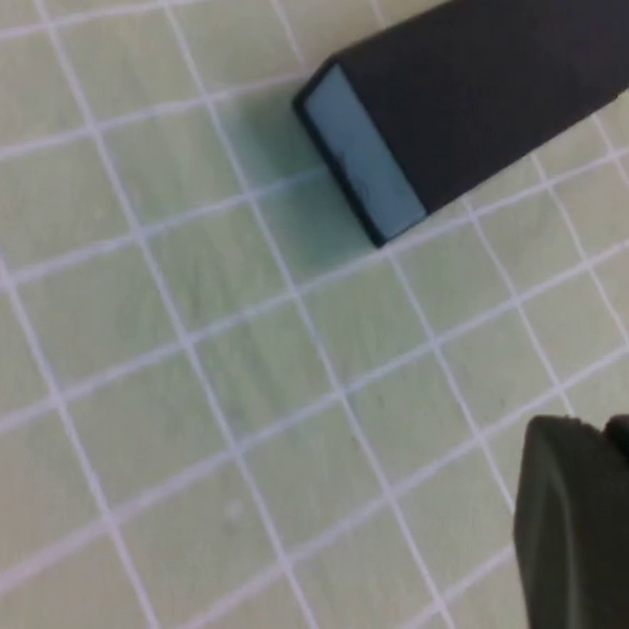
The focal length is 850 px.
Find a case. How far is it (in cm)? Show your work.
Location: (485, 85)
Endpoints: (435, 7), (527, 153)
Size in the image = √((527 − 435)² + (153 − 7)²) = 173 px
Physical size ≈ 6.7 cm
Distance from the camera = focal length × physical size / size in the image = 850 × 6.7 / 173 = 32.9 cm
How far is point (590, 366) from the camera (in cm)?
36.2
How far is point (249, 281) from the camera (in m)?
0.31
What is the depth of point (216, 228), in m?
0.31
